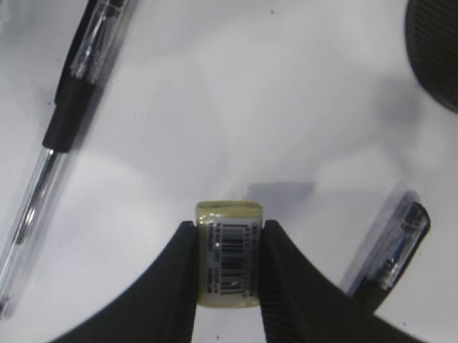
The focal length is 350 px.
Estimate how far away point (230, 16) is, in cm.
13.8
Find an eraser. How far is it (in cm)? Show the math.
Pixel: (229, 261)
Edge pixels: (229, 201), (229, 308)
Span in the image = 308 − 201 = 107 px
Actual span ≈ 3.3 cm
Depth = focal length × actual span ÷ span in the image = 350 × 3.3 ÷ 107 = 10.8 cm
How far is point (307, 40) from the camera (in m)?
0.140
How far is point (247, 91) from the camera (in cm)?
14.2
